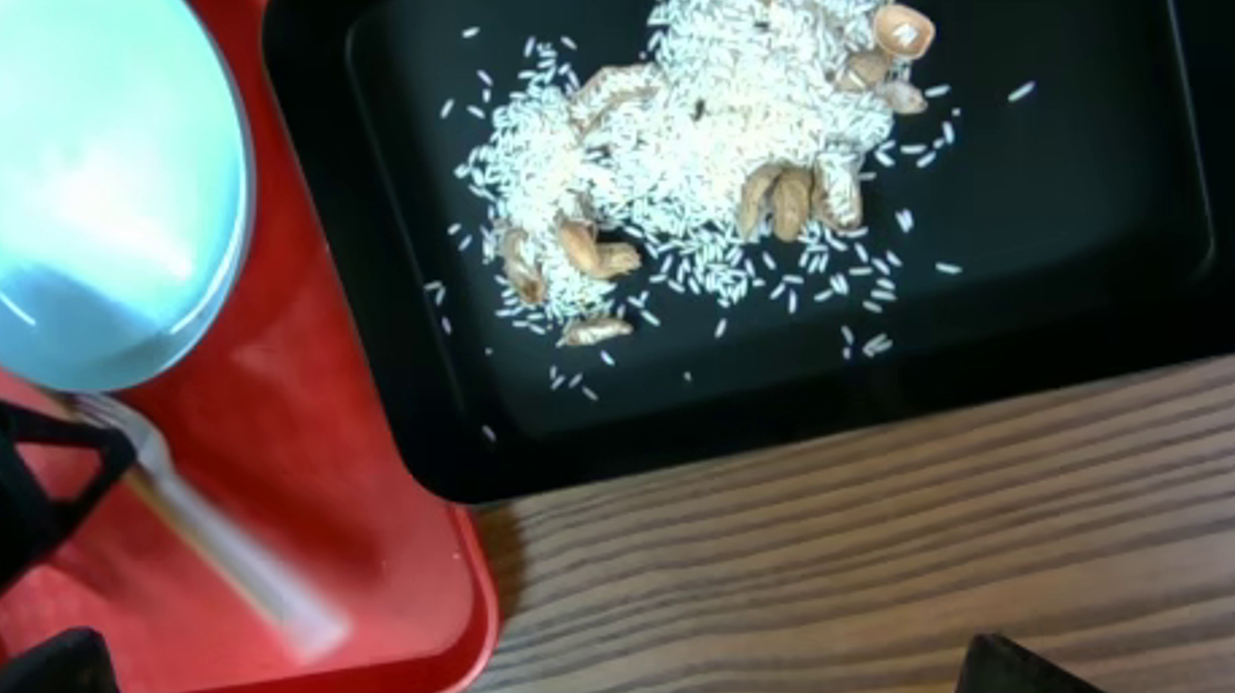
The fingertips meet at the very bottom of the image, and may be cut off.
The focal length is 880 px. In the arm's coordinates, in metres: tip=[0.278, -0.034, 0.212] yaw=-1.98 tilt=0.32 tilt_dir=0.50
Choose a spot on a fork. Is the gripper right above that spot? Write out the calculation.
Fork: pixel (306, 616)
Spot straight below the gripper: (701, 314)
Gap right in the image ~ -0.165 m
Gap up in the image ~ -0.145 m
Image right, in the arm's axes = (cos(yaw), sin(yaw)) = (cos(-1.98), sin(-1.98)) = (-0.398, -0.917)
Image up, in the arm's axes = (-sin(yaw), cos(yaw)) = (0.917, -0.398)
Move = gap right * image right + gap up * image up = -0.165 * (-0.398, -0.917) + (-0.145) * (0.917, -0.398) = (-0.067, 0.209) m
Goal = tip + move = (0.278, -0.034) + (-0.067, 0.209) = (0.211, 0.175) m
Distance to move = sqrt((-0.067)**2 + 0.209**2) = 0.219 m
Lined up (within 0.02 m)? 0.219 >= 0.02, so no
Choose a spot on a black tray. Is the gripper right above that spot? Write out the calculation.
Black tray: pixel (1120, 203)
Spot straight below the gripper: (701, 314)
Gap right in the image ~ 0.122 m
Gap up in the image ~ 0.040 m
Image right, in the arm's axes = (cos(yaw), sin(yaw)) = (cos(-1.98), sin(-1.98)) = (-0.398, -0.917)
Image up, in the arm's axes = (-sin(yaw), cos(yaw)) = (0.917, -0.398)
Move = gap right * image right + gap up * image up = 0.122 * (-0.398, -0.917) + 0.040 * (0.917, -0.398) = (-0.012, -0.128) m
Goal = tip + move = (0.278, -0.034) + (-0.012, -0.128) = (0.266, -0.162) m
Distance to move = sqrt((-0.012)**2 + (-0.128)**2) = 0.129 m
Lined up (within 0.02 m)? 0.129 >= 0.02, so no
